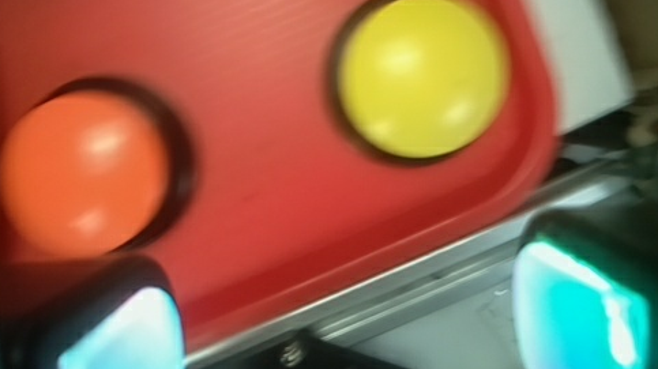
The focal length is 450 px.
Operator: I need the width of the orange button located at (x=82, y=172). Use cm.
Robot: The orange button located at (x=82, y=172): about 8 cm.
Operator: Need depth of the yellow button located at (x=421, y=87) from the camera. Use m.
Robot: It's 0.19 m away.
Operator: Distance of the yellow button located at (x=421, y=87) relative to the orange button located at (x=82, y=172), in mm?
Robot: roughly 146 mm
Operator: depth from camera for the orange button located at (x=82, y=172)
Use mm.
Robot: I'd say 183 mm.
